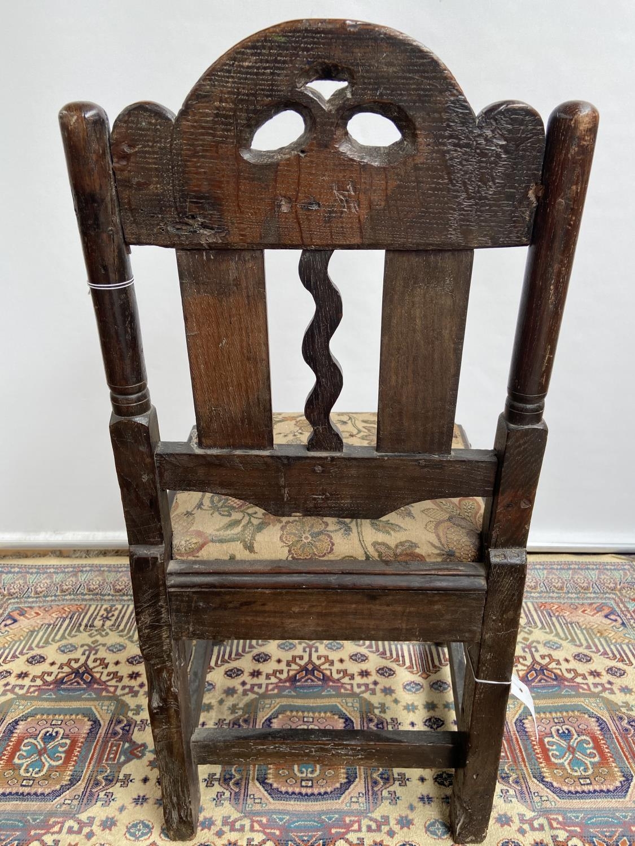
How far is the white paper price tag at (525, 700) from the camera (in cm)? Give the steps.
Endpoints: (513, 674), (537, 739)
Physical size ≈ 12.9 cm
Size in pixels = √((537 − 513)² + (739 − 674)²) = 69 px
Focal length ≈ 640 px
Depth = focal length × physical size / size in pixels = 640 × 12.9 / 69 = 119.7 cm
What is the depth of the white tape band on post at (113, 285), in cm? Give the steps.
Endpoints: (87, 286), (134, 281)
Physical size ≈ 5.9 cm
Size in pixels = √((134 − 87)² + (286 − 281)²) = 47 px
Depth = focal length × physical size / size in pixels = 640 × 5.9 / 47 = 80.3 cm
